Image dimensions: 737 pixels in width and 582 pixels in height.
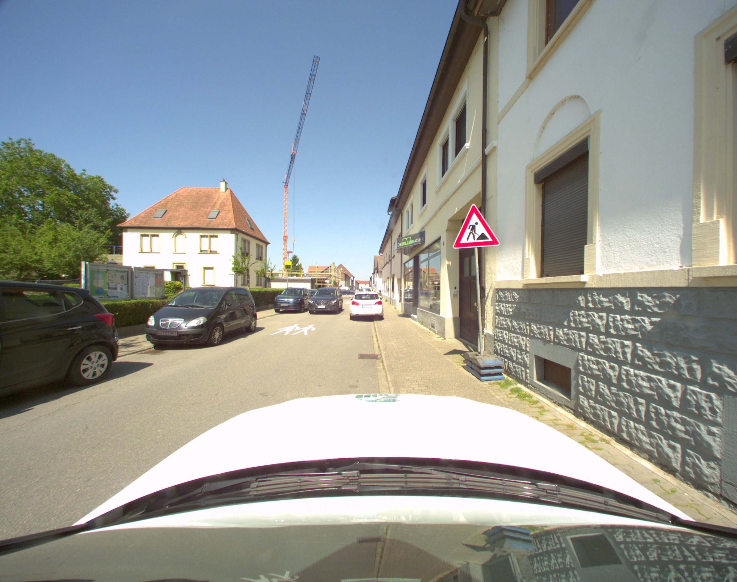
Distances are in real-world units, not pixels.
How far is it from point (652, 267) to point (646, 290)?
0.65 feet

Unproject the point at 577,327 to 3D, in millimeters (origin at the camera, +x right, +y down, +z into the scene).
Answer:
(2305, 428, 3118)

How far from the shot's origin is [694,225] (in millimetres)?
2048

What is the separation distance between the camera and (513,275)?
4.59 m

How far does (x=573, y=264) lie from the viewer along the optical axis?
3322 mm

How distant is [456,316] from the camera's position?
8.41 m

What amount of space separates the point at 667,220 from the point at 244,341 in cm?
895

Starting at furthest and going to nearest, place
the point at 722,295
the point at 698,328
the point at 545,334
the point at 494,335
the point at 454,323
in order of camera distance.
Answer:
the point at 454,323, the point at 494,335, the point at 545,334, the point at 698,328, the point at 722,295

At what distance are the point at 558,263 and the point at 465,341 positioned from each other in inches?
176

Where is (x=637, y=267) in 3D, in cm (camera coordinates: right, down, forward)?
(238, -19, 249)

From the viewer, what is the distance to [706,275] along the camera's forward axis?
190 cm

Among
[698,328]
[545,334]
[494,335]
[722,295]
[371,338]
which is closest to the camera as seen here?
[722,295]

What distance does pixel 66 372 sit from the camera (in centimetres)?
396

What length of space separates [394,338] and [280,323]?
5947mm

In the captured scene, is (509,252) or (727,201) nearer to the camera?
(727,201)

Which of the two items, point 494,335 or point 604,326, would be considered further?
point 494,335

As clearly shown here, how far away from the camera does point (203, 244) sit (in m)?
30.0

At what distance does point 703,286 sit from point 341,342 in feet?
24.1

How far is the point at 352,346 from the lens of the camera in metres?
7.69

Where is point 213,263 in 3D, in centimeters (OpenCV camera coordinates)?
(-1730, -272, 2975)

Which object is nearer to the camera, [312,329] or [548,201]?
[548,201]

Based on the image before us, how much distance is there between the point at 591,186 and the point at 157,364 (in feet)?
24.9

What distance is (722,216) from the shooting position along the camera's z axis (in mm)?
1978
